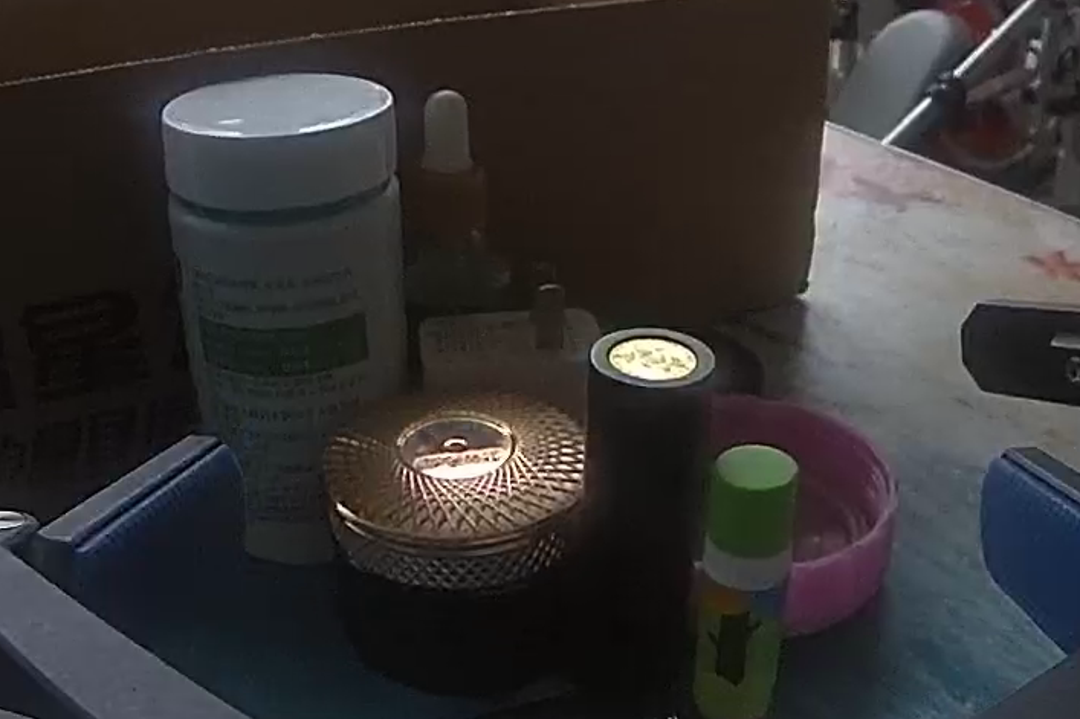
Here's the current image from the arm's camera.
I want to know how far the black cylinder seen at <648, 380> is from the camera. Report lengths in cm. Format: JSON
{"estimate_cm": 18.8}
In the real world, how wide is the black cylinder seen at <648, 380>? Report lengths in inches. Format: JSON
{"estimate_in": 0.8}
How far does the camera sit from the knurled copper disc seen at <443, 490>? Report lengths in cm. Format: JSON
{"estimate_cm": 21.0}
